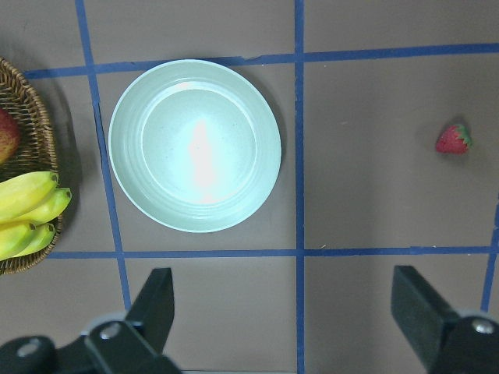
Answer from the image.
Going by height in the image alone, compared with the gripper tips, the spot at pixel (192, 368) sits lower.
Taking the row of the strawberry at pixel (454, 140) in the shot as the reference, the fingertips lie below it.
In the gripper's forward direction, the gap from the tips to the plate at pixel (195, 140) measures 28 cm.
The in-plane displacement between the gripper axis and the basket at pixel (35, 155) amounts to 29 cm left and 2 cm up.
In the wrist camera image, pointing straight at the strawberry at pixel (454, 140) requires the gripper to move up.
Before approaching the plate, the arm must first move 9 cm left and 4 cm up.
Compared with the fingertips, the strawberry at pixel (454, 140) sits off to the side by 20 cm right.
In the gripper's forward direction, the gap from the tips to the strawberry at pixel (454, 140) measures 25 cm.
